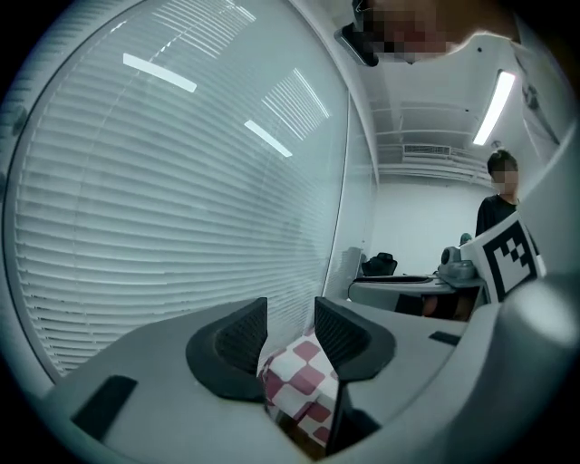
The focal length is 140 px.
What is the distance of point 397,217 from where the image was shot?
230.0cm

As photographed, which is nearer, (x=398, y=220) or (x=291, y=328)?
(x=291, y=328)

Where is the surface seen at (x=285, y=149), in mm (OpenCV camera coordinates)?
(-15, -247, 391)

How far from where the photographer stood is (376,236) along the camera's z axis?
245.9 centimetres

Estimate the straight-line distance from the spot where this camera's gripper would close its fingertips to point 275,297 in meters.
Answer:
0.401

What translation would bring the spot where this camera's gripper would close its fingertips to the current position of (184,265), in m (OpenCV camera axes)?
(-0.219, 0.020, 0.115)

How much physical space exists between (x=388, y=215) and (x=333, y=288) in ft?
7.695

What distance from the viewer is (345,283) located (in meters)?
1.182

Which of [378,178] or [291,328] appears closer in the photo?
[291,328]

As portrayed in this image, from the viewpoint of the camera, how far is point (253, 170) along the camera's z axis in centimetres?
31.8

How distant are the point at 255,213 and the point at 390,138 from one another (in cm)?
314.5

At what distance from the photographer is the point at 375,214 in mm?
2520

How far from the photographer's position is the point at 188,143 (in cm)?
19.2

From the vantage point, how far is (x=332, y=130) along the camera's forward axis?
617 mm

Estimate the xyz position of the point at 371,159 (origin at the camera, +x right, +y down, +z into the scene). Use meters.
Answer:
(1.127, -0.971, 1.635)

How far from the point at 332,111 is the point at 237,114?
0.630 m

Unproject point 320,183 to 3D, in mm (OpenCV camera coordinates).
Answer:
(130, -201, 578)

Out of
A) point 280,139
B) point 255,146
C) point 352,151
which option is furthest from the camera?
point 352,151

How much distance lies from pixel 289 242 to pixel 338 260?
0.548 metres

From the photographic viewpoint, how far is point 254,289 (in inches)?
14.86

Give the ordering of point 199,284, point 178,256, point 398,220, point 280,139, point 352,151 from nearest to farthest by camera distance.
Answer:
point 178,256 < point 199,284 < point 280,139 < point 352,151 < point 398,220

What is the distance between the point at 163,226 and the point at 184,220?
0.129 ft

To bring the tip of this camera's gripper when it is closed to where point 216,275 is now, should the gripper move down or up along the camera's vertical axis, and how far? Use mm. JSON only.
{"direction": "down", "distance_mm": 53}

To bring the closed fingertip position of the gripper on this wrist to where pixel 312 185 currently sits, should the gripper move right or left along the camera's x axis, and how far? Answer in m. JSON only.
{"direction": "right", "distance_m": 0.078}

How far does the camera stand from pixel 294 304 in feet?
1.849

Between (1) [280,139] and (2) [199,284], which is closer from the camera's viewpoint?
(2) [199,284]

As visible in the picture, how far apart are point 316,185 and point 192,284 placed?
542 mm
